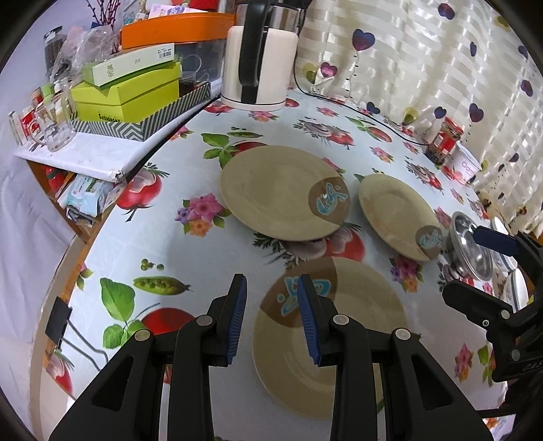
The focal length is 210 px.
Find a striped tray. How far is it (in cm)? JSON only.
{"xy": [140, 130], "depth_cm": 25.5}
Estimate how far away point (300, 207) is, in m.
0.224
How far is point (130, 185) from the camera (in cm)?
21.0
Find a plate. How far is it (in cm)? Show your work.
Location: (283, 192)
Edges: (220, 178), (349, 207)
Size in pixels = sqrt((349 - 220)^2 + (207 - 178)^2) = 132 px
Real size ≈ 14.5 cm
Distance from the camera = focal length * real size / size in pixels = 210 * 14.5 / 132 = 23.1 cm
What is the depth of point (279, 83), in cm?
33.8
